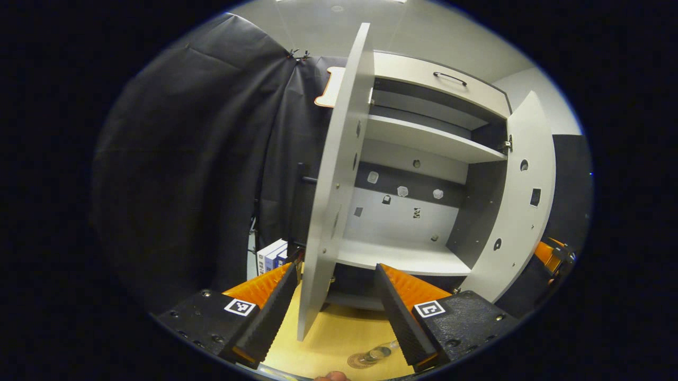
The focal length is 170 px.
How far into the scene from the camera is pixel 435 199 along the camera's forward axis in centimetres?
63.9

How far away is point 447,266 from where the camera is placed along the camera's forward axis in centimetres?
41.1

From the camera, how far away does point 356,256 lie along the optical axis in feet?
1.465

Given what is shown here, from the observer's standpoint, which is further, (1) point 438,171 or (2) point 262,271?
(1) point 438,171

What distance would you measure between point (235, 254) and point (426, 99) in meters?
1.087

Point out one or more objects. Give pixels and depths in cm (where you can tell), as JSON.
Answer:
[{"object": "cabinet", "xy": [424, 140], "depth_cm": 48.0}, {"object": "yellow table", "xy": [331, 338]}, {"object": "bottle", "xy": [378, 352]}, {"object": "round coaster", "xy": [356, 363]}]

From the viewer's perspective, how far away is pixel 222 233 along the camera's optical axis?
1.949 feet

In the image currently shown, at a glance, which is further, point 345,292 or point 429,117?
point 429,117

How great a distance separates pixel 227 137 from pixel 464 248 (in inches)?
38.80

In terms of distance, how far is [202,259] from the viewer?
48.5 cm

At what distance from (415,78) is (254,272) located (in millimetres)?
1231

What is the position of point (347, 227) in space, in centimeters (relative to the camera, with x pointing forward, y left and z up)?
(70.7, -3.8, -16.7)

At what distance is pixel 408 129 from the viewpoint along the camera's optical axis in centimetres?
42.3

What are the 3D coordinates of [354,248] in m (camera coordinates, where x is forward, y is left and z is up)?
(0.503, -0.051, -0.196)

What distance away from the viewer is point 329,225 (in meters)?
0.210

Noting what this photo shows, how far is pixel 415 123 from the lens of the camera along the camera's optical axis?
620mm

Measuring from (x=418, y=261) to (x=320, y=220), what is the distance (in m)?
0.434
